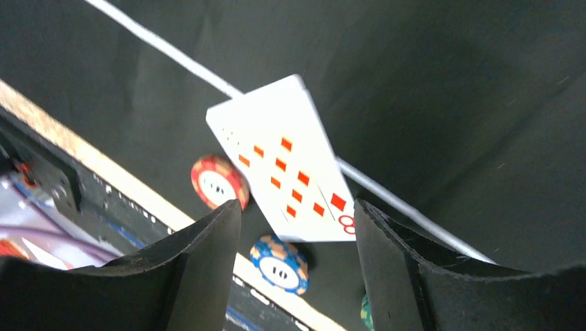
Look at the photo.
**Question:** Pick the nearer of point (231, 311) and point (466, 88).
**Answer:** point (466, 88)

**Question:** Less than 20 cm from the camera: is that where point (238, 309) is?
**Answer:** no

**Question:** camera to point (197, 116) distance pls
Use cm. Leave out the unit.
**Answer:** 16.8

